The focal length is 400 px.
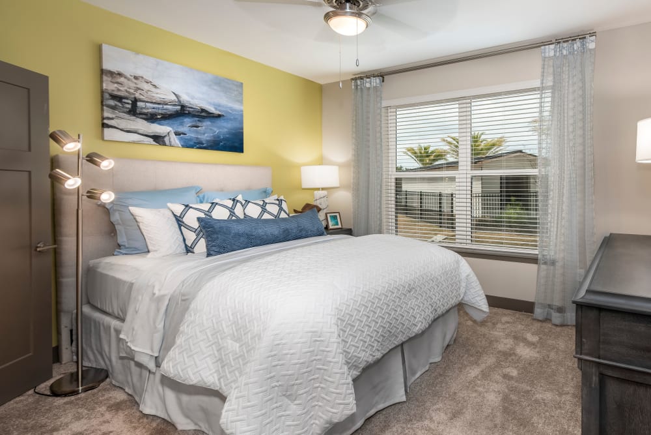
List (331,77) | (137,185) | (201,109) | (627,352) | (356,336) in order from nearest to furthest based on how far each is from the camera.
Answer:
(627,352), (356,336), (137,185), (201,109), (331,77)

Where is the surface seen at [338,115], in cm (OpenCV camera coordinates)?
(16, -125, 491)

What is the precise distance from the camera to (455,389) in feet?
7.56

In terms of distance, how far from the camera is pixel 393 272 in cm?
207

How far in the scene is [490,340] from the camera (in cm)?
304

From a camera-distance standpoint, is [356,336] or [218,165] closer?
[356,336]

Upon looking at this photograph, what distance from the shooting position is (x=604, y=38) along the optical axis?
330 centimetres

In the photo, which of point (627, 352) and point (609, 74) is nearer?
point (627, 352)

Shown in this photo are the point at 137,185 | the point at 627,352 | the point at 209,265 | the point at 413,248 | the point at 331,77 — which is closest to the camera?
the point at 627,352

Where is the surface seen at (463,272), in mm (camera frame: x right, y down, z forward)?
(937, 372, 2721)

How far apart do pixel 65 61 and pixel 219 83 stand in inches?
50.5

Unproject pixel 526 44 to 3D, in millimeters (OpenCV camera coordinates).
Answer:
(1803, -1549, 3588)

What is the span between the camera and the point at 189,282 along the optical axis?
1946 mm

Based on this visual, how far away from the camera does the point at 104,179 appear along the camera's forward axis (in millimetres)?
2805

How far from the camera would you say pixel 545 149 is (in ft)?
11.5

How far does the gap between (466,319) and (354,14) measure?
264 cm

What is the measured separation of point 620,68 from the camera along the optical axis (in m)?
3.26

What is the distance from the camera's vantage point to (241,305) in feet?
5.28

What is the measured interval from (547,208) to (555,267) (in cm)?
52

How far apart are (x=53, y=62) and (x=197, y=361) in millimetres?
2281

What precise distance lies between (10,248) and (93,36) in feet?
5.27

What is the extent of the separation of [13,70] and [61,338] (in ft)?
5.50

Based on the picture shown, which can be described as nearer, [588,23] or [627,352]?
[627,352]
